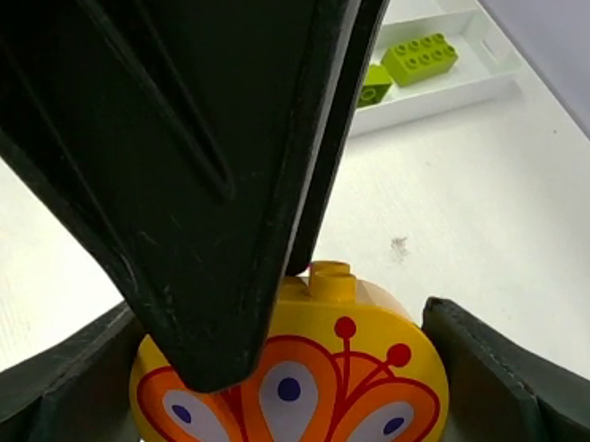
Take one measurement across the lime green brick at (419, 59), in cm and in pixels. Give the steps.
Actual size ~ 3.6 cm
Opposite edges: (413, 40), (426, 78)
Size in pixels = sqrt((426 - 413)**2 + (78 - 40)**2) = 40 px
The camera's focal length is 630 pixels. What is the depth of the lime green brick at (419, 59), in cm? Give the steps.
Depth = focal length * actual size / size in pixels = 630 * 3.6 / 40 = 56.7 cm
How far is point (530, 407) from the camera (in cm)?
8.2
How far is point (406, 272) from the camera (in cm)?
45.0
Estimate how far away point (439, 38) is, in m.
0.561
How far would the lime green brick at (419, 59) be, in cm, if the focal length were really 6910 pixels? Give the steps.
Depth = focal length * actual size / size in pixels = 6910 * 3.6 / 40 = 621.9 cm
